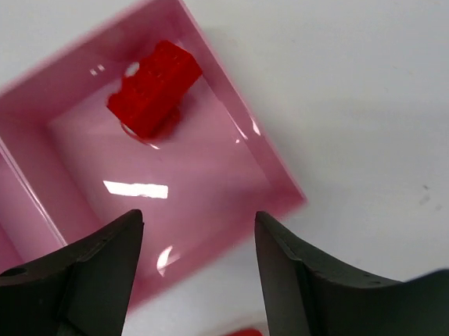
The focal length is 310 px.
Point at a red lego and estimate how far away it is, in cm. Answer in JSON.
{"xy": [148, 98], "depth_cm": 21.3}
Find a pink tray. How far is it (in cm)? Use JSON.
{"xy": [48, 168], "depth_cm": 22.8}
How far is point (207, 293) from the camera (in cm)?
26.8
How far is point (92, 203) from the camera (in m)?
0.260
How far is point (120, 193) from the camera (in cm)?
26.0
